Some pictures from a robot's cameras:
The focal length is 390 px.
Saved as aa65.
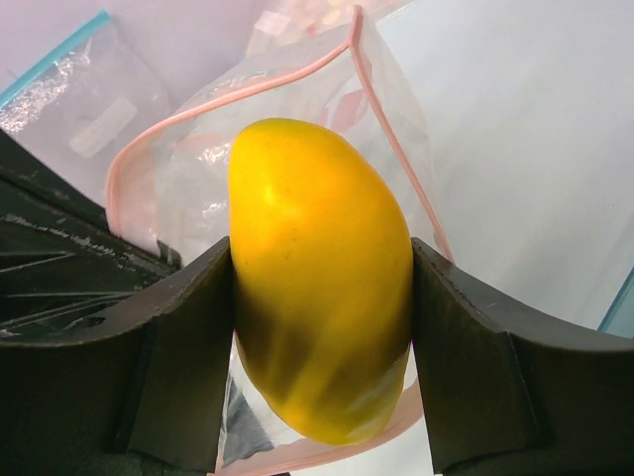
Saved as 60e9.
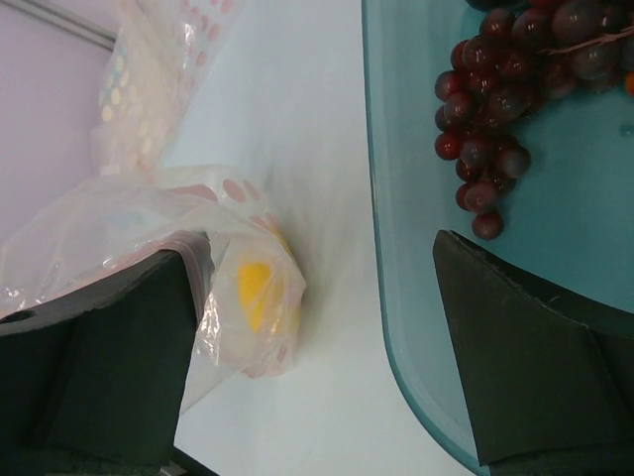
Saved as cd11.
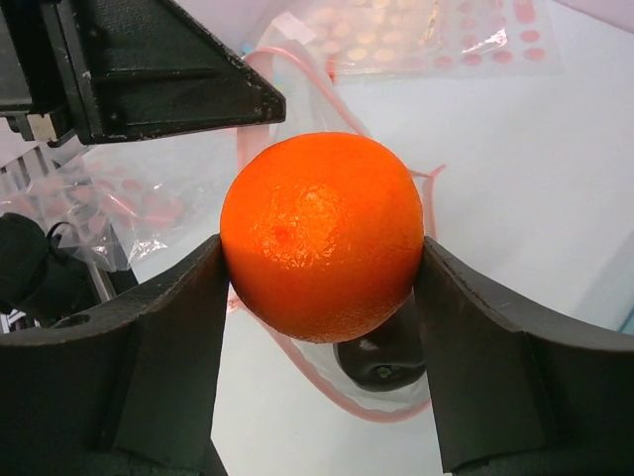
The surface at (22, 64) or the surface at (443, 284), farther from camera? surface at (22, 64)
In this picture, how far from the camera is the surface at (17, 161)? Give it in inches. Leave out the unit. 23.7
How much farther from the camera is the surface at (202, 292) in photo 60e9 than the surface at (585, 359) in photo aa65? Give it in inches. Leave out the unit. 3.2
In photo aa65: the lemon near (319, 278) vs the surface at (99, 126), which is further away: surface at (99, 126)
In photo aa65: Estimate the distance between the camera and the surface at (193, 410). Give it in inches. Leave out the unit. 3.8
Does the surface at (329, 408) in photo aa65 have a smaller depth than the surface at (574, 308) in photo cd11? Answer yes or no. Yes
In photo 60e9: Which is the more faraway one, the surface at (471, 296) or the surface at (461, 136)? surface at (461, 136)
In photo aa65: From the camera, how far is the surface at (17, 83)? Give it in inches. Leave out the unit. 22.8
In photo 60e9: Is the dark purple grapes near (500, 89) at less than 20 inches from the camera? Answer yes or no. Yes
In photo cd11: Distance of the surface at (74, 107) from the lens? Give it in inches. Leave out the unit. 6.3
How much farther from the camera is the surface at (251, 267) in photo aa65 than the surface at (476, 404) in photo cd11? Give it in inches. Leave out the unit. 1.3
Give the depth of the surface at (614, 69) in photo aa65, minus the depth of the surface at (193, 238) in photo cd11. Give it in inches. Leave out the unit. -6.2
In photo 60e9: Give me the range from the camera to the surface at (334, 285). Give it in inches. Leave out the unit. 14.0
